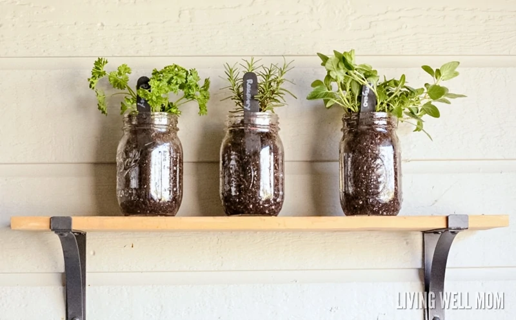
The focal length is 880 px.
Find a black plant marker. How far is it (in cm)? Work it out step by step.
Pixel: (250, 109)
Opposite edges: (249, 72), (251, 150)
Size in the image = sqrt((251 - 249)^2 + (150 - 72)^2) = 78 px
Physical size: about 9.9 cm
Depth = focal length * physical size / size in the image = 880 * 9.9 / 78 = 111.7 cm
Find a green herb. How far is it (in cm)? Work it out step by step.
Pixel: (382, 91)
Opposite edges: (315, 80), (465, 96)
Size in the image = sqrt((465 - 315)^2 + (96 - 80)^2) = 151 px
Physical size: about 19.2 cm
Depth = focal length * physical size / size in the image = 880 * 19.2 / 151 = 111.9 cm
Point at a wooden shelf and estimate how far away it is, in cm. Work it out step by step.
Pixel: (255, 223)
Opposite edges: (11, 226), (506, 223)
Size in the image = sqrt((506 - 11)^2 + (226 - 223)^2) = 495 px
Physical size: about 59.5 cm
Depth = focal length * physical size / size in the image = 880 * 59.5 / 495 = 105.8 cm
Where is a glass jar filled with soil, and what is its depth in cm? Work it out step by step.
Pixel: (149, 166)
Opposite edges: (148, 215), (150, 113)
Size in the image = sqrt((150 - 148)^2 + (215 - 113)^2) = 102 px
Physical size: about 12.7 cm
Depth = focal length * physical size / size in the image = 880 * 12.7 / 102 = 109.6 cm
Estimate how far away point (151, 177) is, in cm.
108.3
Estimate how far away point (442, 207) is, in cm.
118.3
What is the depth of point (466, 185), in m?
1.187
